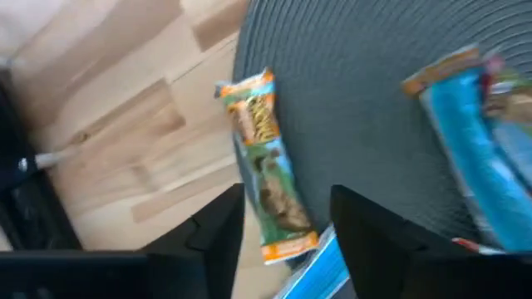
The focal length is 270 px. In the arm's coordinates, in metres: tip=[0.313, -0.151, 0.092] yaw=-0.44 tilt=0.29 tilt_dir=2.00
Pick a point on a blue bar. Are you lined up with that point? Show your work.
Blue bar: at (472, 142)
Going straight down, the gripper lands at: (310, 156)
Gap right in the picture: about 0.093 m
Gap up in the picture: about 0.017 m
Picture right, in the arm's axes = (cos(yaw), sin(yaw)) = (cos(-0.44), sin(-0.44)) = (0.905, -0.426)
Picture up, in the arm's axes = (-sin(yaw), cos(yaw)) = (0.426, 0.905)
Move = gap right * picture right + gap up * picture up = 0.093 * (0.905, -0.426) + 0.017 * (0.426, 0.905) = (0.091, -0.024) m
Target = tip + move = (0.313, -0.151) + (0.091, -0.024) = (0.404, -0.175) m
Length of the move = sqrt(0.091^2 + (-0.024)^2) = 0.094 m
Lined up (within 0.02 m)? 0.094 >= 0.02, so no
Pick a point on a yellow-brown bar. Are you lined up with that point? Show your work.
Yellow-brown bar: at (265, 169)
Going straight down, the gripper lands at: (310, 156)
Gap right in the picture: about -0.031 m
Gap up in the picture: about -0.008 m
Picture right, in the arm's axes = (cos(yaw), sin(yaw)) = (cos(-0.44), sin(-0.44)) = (0.905, -0.426)
Picture up, in the arm's axes = (-sin(yaw), cos(yaw)) = (0.426, 0.905)
Move = gap right * picture right + gap up * picture up = -0.031 * (0.905, -0.426) + (-0.008) * (0.426, 0.905) = (-0.031, 0.006) m
Target = tip + move = (0.313, -0.151) + (-0.031, 0.006) = (0.282, -0.145) m
Length of the move = sqrt((-0.031)^2 + 0.006^2) = 0.032 m
Lined up (within 0.02 m)? 0.032 >= 0.02, so no
